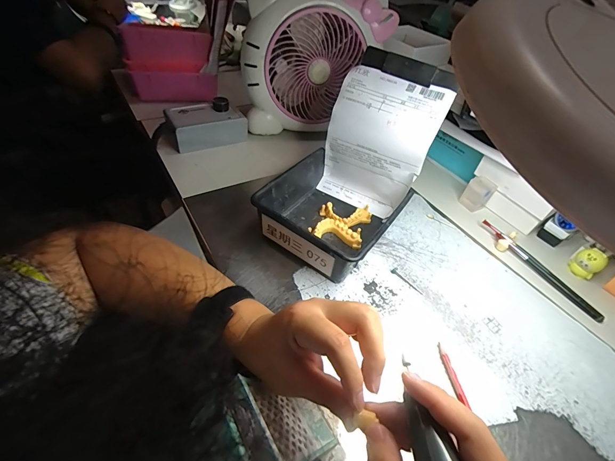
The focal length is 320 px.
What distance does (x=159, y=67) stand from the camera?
1.934ft

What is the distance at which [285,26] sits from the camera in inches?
20.61

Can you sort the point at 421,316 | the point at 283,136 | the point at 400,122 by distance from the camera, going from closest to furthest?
the point at 421,316
the point at 400,122
the point at 283,136

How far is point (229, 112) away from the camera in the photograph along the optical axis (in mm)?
590

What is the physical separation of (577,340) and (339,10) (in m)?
0.589

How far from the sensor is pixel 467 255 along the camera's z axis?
18.59 inches

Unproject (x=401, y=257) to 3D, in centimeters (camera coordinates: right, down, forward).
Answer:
(13.5, 3.9, 45.4)

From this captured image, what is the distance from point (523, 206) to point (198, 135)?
55.3 cm

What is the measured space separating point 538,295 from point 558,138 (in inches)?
14.73

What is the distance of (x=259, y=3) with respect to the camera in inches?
19.95

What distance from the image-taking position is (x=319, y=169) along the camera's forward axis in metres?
0.514

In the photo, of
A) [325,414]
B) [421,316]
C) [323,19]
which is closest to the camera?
[325,414]

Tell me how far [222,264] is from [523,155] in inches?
13.43

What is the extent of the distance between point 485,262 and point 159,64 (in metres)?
0.652

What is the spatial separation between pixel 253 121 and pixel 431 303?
445mm

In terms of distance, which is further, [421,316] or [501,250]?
[501,250]

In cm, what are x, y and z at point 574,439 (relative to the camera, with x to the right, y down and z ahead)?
(26.0, 20.4, 30.9)

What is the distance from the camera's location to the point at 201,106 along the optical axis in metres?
0.588

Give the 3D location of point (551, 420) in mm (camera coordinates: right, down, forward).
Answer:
(245, 191, 319)

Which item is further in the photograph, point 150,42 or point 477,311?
point 150,42

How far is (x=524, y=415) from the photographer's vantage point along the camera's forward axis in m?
0.319

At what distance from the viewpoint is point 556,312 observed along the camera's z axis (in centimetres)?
41.8

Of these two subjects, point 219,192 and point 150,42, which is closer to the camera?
point 219,192
